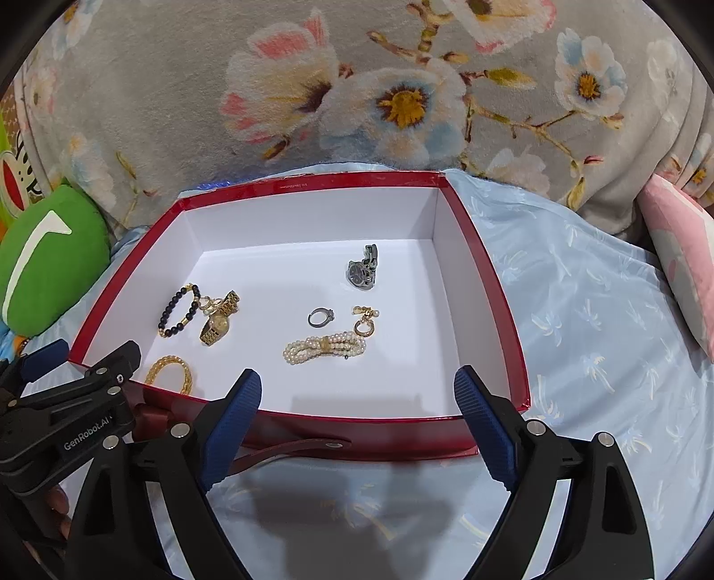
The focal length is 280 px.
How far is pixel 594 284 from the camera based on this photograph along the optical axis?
0.280m

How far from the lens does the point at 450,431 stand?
11.9cm

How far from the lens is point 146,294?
0.785ft

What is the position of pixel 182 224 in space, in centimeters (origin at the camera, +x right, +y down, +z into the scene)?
(-22.9, -9.8, 29.7)

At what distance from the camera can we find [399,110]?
0.309 m

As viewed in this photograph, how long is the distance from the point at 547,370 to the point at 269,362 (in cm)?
25.1

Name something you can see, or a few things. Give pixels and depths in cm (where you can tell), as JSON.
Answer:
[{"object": "steel watch", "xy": [363, 269], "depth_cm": 28.4}, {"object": "pearl bracelet", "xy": [324, 347]}, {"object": "silver ring", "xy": [321, 317]}, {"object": "red box", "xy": [486, 286], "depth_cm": 16.4}, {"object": "gold earring", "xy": [365, 322], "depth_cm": 24.9}]

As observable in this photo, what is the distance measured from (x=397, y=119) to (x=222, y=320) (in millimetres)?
336

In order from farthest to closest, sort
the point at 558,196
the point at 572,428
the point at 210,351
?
1. the point at 558,196
2. the point at 210,351
3. the point at 572,428

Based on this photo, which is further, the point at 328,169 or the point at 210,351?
the point at 328,169

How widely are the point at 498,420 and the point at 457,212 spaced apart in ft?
0.621

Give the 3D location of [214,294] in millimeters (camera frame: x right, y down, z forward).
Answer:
(-165, -6, 286)

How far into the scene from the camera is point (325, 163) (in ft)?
1.279

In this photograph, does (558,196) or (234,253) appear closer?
(234,253)

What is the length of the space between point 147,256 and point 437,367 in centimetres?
32.2

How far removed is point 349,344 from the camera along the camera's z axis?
0.757 ft

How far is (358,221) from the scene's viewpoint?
0.307m

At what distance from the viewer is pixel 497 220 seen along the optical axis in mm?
312
